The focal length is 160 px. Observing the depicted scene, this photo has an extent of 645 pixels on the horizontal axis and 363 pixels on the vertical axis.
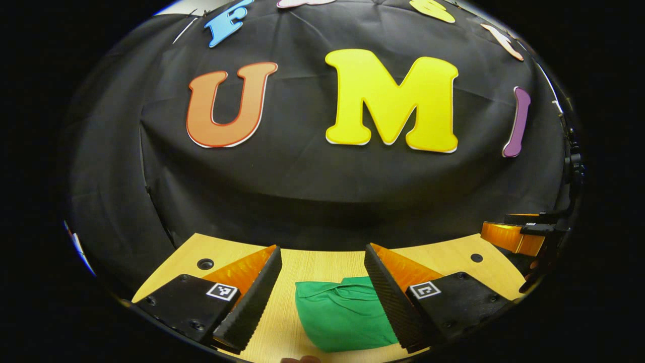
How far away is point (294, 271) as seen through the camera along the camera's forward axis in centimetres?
33.8

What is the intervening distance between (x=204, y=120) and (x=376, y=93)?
1.424ft

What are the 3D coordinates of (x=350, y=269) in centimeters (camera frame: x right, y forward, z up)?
(7.3, 35.7, -24.9)

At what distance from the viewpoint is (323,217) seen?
16.25 inches

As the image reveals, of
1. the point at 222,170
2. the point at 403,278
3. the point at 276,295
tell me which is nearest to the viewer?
the point at 403,278

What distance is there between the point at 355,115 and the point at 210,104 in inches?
14.77

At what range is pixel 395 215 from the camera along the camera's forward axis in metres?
0.408

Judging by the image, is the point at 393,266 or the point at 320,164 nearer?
the point at 393,266

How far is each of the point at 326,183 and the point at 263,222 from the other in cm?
21.8

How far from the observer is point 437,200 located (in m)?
0.394

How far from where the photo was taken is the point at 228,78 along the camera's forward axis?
27.9 cm

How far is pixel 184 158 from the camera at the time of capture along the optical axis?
0.342 m

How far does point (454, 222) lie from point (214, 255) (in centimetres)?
79.0

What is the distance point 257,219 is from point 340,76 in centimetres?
46.5

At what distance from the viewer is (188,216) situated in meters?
0.415

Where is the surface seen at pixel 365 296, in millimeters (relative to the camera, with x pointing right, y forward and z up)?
(95, 260, -278)

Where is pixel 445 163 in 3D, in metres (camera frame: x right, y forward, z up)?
(0.349, 0.355, 0.065)

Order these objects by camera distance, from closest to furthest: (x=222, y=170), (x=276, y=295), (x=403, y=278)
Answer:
(x=403, y=278)
(x=276, y=295)
(x=222, y=170)

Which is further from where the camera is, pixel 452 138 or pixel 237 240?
pixel 237 240

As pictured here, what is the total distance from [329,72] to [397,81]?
6.23 inches

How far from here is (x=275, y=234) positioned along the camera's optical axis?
0.438 metres

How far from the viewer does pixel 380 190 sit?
382 mm

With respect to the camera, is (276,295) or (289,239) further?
(289,239)
